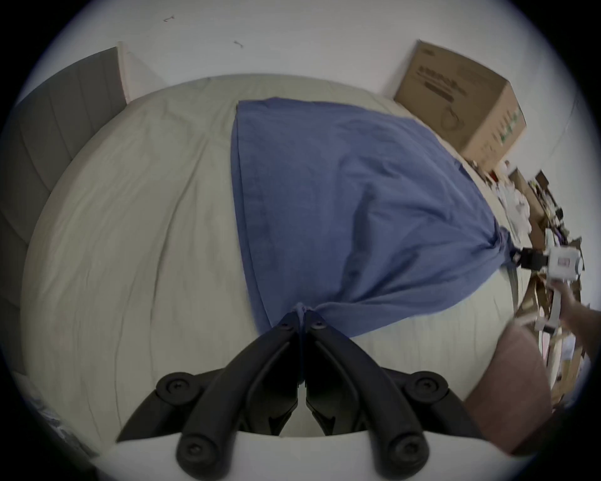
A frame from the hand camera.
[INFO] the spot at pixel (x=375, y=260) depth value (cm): 17.6
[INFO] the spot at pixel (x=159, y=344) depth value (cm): 9.5
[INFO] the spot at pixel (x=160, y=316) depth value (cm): 10.5
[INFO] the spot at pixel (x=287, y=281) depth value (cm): 15.6
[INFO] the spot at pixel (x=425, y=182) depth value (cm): 26.3
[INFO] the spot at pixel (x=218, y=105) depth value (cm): 29.7
